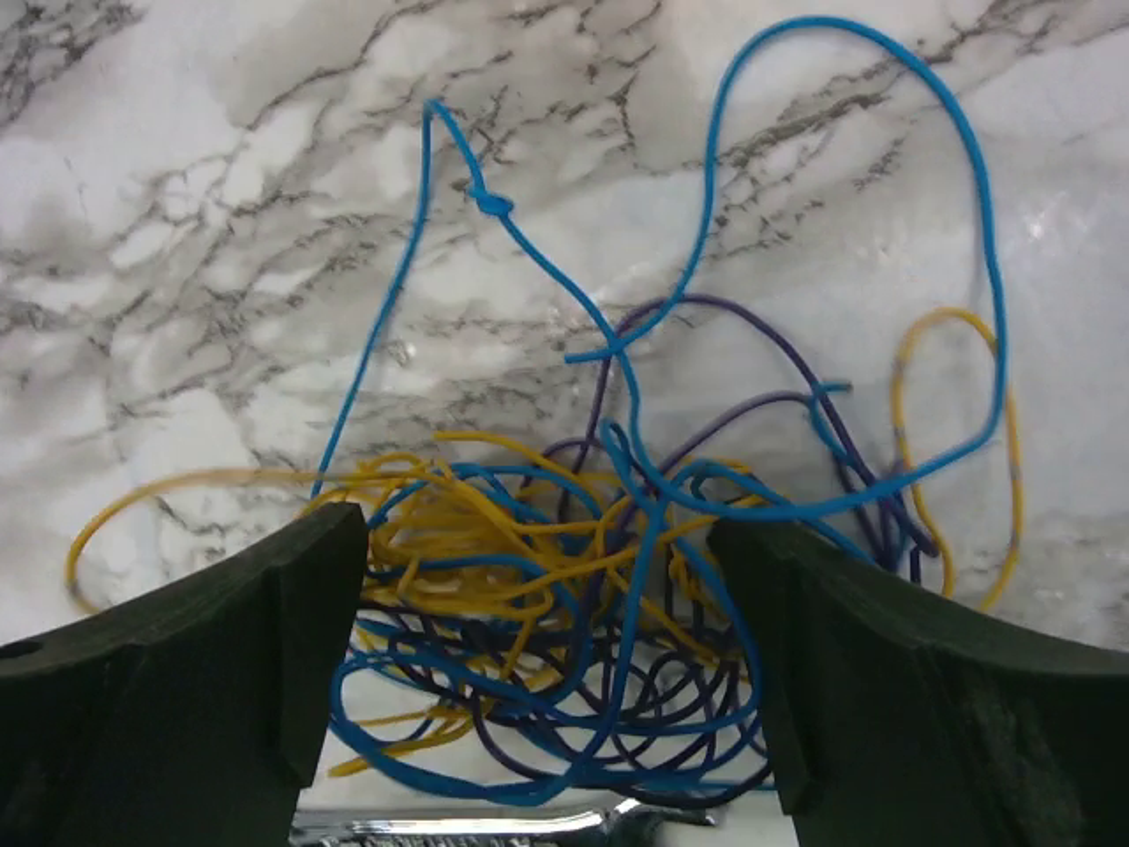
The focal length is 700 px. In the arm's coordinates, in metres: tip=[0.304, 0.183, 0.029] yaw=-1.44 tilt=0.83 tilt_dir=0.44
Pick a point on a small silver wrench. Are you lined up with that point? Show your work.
Small silver wrench: at (625, 821)
Where the gripper would land if lowered vertically: (563, 505)
Offset right in the image ≈ 0.015 m
Offset up in the image ≈ -0.077 m
Image right, in the arm's axes = (cos(yaw), sin(yaw)) = (cos(-1.44), sin(-1.44)) = (0.130, -0.991)
Image up, in the arm's axes = (-sin(yaw), cos(yaw)) = (0.991, 0.130)
Move = offset right × image right + offset up × image up = 0.015 × (0.130, -0.991) + (-0.077) × (0.991, 0.130) = (-0.074, -0.025) m
New position = tip + move = (0.304, 0.183) + (-0.074, -0.025) = (0.230, 0.158) m
Length of the move = √((-0.074)² + (-0.025)²) = 0.078 m
Lined up (within 0.02 m)? 0.078 ≥ 0.02, so no
